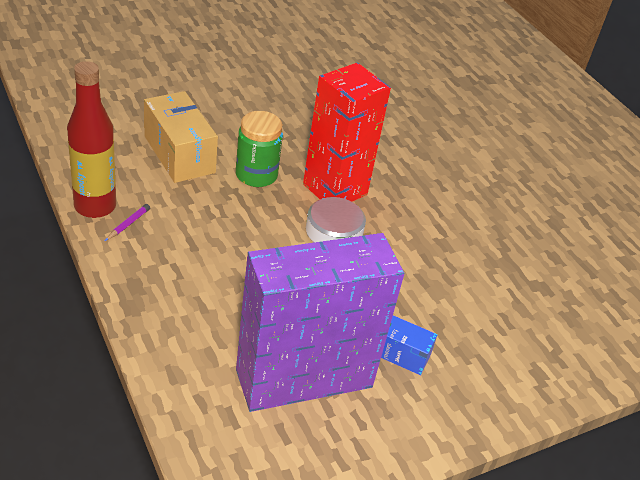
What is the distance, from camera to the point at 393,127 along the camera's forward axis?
150.4 cm

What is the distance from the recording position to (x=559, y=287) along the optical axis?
1271 mm

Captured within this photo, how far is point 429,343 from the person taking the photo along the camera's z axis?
3.616 feet

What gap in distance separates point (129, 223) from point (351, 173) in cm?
32.9

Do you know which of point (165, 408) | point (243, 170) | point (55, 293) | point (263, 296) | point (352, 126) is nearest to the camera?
point (263, 296)

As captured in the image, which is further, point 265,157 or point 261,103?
point 261,103

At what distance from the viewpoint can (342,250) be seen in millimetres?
967

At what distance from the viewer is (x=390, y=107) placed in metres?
1.547

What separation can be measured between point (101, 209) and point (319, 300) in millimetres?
447

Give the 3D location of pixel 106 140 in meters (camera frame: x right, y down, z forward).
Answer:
(-0.285, -0.133, 1.172)

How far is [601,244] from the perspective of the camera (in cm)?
135.2

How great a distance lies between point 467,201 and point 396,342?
0.367 meters

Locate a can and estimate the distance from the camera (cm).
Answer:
(334, 220), 126.0 cm

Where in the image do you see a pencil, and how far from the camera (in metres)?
(129, 221), 1.243 metres

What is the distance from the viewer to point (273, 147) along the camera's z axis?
1294 millimetres

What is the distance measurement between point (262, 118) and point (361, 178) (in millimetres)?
173

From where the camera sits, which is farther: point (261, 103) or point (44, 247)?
point (44, 247)

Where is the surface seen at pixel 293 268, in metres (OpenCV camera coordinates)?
(-0.028, 0.030, 0.937)

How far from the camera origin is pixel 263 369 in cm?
99.5
